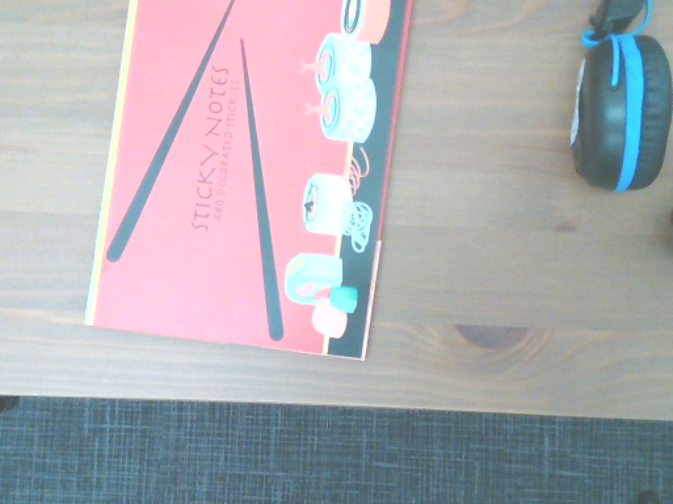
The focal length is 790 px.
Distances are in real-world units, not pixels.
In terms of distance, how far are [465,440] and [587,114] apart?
853 mm

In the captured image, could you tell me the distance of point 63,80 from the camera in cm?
38.9

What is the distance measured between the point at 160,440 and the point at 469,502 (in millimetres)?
437

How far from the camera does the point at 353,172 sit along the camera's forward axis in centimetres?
38.1

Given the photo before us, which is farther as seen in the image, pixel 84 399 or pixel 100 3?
pixel 84 399

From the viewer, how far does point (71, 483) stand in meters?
1.11

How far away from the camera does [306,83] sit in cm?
38.3

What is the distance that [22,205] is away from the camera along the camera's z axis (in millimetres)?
386

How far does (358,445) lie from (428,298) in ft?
2.56

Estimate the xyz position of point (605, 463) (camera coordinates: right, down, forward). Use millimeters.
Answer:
(369, 291, 1121)

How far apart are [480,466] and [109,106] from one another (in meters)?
0.88

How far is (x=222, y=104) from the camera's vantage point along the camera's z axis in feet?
1.25

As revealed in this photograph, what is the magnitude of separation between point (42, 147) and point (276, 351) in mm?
152

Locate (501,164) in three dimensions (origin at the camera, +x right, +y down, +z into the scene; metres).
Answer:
(0.080, -0.042, 0.388)

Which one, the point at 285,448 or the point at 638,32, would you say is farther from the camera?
the point at 285,448

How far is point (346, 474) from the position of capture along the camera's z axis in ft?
3.68

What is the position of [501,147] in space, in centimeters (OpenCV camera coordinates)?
(8.0, -5.1, 38.9)

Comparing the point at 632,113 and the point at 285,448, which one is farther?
the point at 285,448

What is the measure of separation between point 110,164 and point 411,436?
0.83 metres

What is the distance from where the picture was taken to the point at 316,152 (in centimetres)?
38.2

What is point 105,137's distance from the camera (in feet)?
1.27
